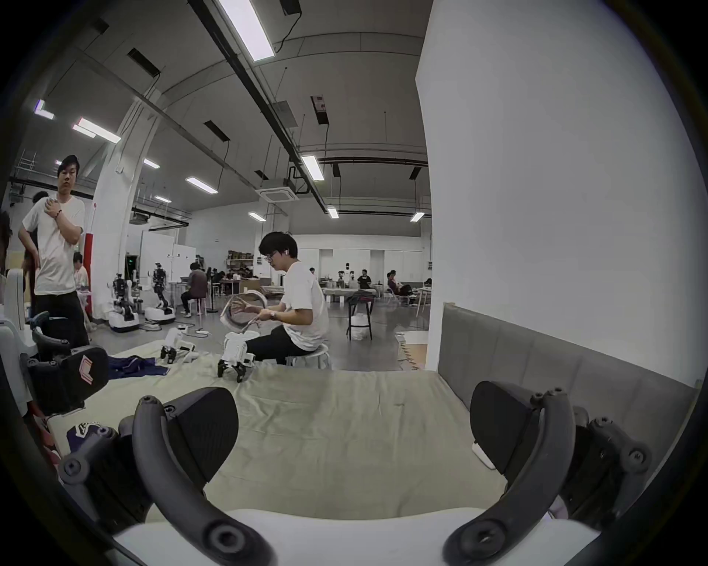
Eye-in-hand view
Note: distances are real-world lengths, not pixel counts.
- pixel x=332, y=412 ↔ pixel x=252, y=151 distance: 799.8 cm
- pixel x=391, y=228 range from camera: 855.1 cm
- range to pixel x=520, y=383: 40.1 cm
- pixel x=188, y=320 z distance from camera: 336.4 cm
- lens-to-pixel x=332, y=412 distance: 68.2 cm
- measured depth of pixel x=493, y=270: 71.0 cm
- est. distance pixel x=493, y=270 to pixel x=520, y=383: 45.5 cm
